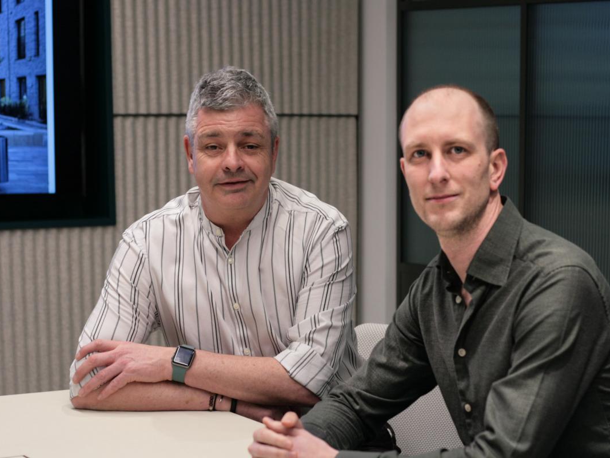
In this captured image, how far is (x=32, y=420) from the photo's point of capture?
1928mm

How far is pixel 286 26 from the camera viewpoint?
4.33 meters

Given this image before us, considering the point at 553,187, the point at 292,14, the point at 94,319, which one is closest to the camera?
the point at 94,319

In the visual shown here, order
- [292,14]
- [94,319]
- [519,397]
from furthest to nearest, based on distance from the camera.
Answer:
[292,14] > [94,319] > [519,397]

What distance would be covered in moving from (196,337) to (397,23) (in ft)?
8.32

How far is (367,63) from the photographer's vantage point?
451cm

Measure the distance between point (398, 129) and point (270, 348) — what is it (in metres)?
2.32

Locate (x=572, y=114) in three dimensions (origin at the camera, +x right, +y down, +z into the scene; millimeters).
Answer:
(1145, -491, 3582)

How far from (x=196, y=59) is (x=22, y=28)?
826 millimetres

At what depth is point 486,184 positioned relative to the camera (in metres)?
1.60

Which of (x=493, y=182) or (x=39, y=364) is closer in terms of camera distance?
(x=493, y=182)

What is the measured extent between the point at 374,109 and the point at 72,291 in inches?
71.9

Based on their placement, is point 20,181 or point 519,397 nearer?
point 519,397

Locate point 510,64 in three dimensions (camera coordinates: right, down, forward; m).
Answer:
(0.94, -0.75, 3.83)

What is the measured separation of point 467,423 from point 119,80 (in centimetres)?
280

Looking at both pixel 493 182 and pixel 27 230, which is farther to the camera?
pixel 27 230

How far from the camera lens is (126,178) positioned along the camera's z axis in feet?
13.1

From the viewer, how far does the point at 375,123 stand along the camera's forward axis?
4470mm

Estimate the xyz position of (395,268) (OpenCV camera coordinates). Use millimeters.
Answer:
(486, 209, 4464)

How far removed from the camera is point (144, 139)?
403cm

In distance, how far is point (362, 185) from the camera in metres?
4.60

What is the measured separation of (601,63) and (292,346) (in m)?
2.06

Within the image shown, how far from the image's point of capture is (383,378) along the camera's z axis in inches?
73.3
